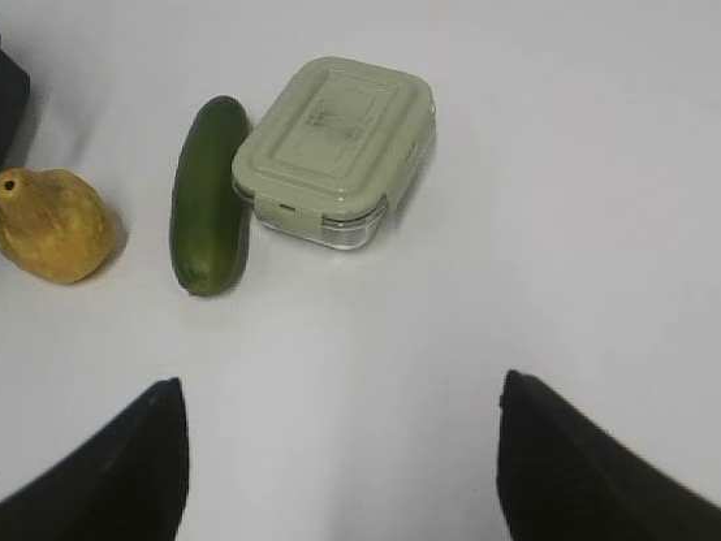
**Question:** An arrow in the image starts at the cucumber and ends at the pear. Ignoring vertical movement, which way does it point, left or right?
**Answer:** left

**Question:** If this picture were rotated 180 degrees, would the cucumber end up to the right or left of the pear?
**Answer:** left

